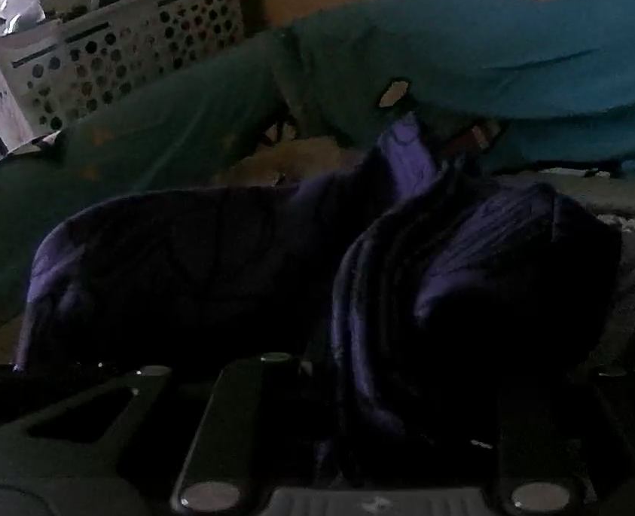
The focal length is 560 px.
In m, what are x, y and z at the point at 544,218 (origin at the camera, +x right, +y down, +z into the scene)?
(0.048, -0.008, 0.112)

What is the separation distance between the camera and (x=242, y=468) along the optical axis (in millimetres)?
65

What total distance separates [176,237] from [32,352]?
0.068 metres

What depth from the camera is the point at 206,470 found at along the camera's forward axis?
66mm

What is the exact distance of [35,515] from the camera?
5.4cm

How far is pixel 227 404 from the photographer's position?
8.2 centimetres

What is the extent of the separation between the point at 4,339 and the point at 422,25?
48.2 cm

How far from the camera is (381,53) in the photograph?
0.527 metres

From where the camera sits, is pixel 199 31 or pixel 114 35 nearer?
pixel 114 35

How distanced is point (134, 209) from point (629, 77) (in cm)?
34.6

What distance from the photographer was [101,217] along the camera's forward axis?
20.2cm

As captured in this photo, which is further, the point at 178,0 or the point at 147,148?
the point at 178,0

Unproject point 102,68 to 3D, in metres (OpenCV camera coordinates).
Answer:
(-0.256, -0.213, 0.597)

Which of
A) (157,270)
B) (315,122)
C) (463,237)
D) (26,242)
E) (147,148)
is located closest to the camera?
(463,237)

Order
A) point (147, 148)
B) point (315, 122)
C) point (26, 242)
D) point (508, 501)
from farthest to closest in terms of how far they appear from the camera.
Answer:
point (315, 122), point (147, 148), point (26, 242), point (508, 501)

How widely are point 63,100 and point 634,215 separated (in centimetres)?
57.8

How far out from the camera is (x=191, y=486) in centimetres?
6.2

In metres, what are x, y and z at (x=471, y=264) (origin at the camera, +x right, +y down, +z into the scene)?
(0.031, 0.002, 0.109)

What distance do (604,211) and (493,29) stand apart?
184mm

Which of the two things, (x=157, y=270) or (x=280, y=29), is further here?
(x=280, y=29)

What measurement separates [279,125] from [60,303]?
0.468 meters

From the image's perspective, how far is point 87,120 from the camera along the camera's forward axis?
0.512 m

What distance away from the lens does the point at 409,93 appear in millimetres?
517
